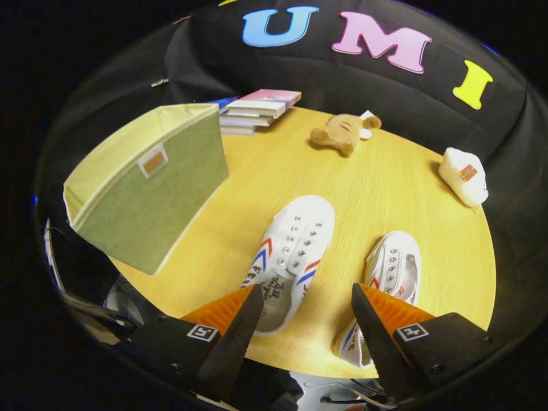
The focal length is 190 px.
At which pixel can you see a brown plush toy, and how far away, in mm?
(343, 132), 408 mm

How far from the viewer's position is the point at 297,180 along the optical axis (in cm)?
38.1

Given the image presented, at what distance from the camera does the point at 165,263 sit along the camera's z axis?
0.27 m

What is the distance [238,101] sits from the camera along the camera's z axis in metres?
0.47

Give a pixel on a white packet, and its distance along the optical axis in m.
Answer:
(463,176), 0.265 m

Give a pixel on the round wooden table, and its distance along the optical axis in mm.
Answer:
(386,171), 390 mm

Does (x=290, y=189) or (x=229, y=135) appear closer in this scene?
(x=290, y=189)

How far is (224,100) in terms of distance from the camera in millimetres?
561

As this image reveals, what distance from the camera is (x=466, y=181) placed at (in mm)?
261

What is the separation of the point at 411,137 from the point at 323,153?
1.574ft

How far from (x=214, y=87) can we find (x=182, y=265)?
954 mm

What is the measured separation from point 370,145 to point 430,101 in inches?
15.29

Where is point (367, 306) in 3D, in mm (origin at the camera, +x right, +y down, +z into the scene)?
(56, 74, 92)

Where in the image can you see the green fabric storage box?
[149, 182]

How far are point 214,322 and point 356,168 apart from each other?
1.399ft

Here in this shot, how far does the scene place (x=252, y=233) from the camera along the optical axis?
12.01 inches

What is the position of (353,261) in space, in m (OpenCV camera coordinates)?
(0.120, 0.100, 0.261)

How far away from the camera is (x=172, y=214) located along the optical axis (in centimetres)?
26.6

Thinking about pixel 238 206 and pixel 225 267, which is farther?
pixel 238 206

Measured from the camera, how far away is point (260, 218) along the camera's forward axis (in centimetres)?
32.5

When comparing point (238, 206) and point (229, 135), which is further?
point (229, 135)
